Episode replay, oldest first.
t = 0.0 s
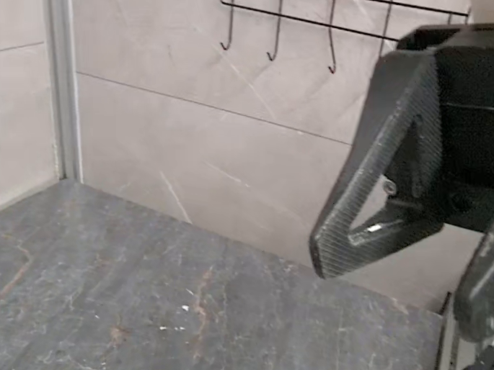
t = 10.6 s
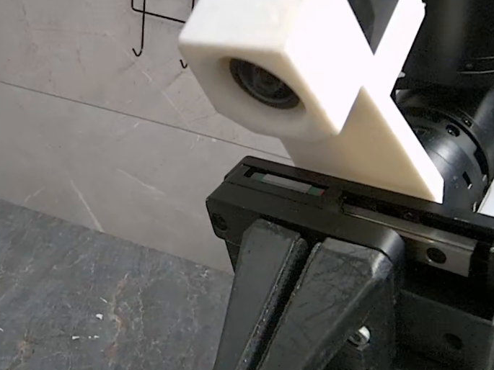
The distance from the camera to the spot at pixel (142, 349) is 23.0 inches.
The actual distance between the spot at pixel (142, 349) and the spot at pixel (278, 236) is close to 19.2 inches.
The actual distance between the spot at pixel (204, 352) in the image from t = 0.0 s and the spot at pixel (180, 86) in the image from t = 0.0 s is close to 16.9 inches.
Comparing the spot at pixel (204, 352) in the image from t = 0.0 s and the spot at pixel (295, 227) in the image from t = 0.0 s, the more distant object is the spot at pixel (295, 227) in the image from t = 0.0 s.
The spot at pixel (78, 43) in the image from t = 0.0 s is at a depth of 34.8 inches.
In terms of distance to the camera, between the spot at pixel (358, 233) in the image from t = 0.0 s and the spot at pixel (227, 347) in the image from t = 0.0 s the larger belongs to the spot at pixel (227, 347) in the image from t = 0.0 s.
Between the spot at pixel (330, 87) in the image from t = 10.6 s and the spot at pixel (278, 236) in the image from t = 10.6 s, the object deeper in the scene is the spot at pixel (278, 236) in the image from t = 10.6 s.
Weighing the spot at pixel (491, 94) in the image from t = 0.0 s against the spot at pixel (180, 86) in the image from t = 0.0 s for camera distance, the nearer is the spot at pixel (491, 94) in the image from t = 0.0 s.
